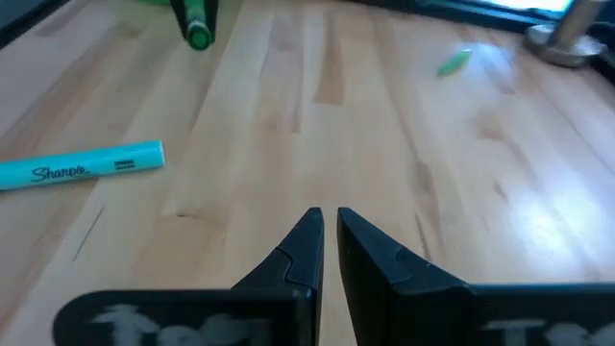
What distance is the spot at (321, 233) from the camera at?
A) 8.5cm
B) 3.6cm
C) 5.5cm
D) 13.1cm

A

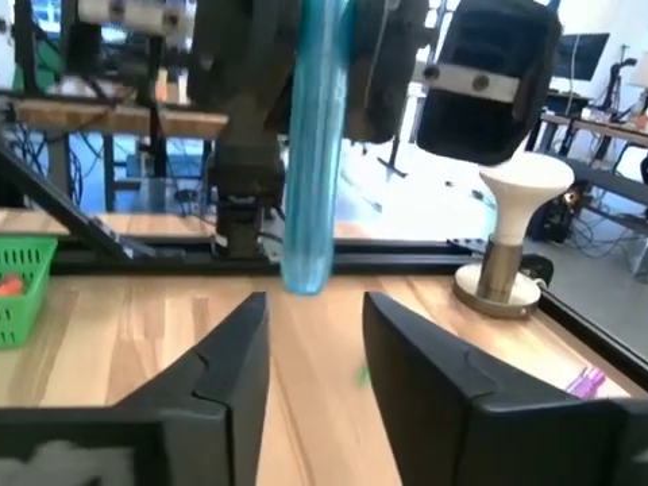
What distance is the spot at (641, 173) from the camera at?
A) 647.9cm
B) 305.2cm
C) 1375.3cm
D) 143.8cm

B

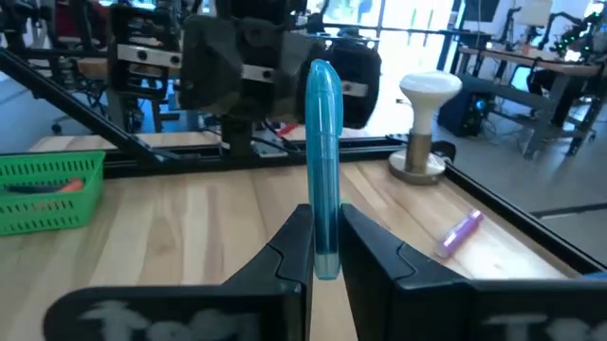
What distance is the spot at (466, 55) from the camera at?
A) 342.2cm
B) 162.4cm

A

